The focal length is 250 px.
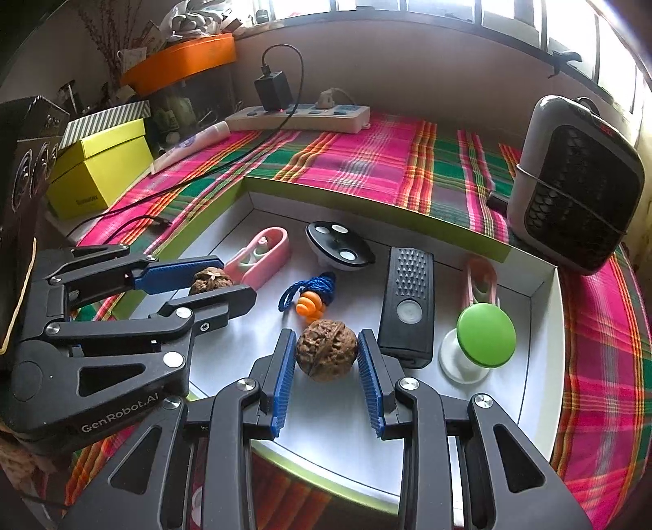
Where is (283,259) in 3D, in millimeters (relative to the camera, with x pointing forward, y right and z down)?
(165, -27, -10)

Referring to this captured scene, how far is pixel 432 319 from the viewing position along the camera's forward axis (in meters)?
0.11

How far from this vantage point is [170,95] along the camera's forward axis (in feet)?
1.11

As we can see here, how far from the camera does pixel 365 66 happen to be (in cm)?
35.0

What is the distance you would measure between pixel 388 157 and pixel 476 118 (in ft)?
0.88

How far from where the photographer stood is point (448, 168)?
245 millimetres

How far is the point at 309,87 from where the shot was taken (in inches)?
16.43

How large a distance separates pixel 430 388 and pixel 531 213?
0.16 meters

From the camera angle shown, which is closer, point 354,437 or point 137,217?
point 354,437

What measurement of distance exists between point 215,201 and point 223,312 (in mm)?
98

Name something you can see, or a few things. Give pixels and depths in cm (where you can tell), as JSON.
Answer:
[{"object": "yellow box", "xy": [102, 167]}, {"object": "pink clip", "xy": [261, 255], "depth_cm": 15.6}, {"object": "black disc", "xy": [340, 245], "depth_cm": 14.9}, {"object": "grey heater", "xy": [575, 184]}, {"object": "black remote-like bar", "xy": [408, 302], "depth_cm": 11.9}]

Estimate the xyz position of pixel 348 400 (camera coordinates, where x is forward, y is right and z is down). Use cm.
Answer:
(11.2, 1.2, 6.2)

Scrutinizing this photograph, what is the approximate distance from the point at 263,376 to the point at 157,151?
0.51 meters

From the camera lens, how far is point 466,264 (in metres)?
0.14

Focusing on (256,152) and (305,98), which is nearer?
(256,152)

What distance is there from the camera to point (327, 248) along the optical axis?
14.4 centimetres

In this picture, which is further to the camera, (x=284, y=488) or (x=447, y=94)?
(x=447, y=94)

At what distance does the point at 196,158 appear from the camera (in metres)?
0.32
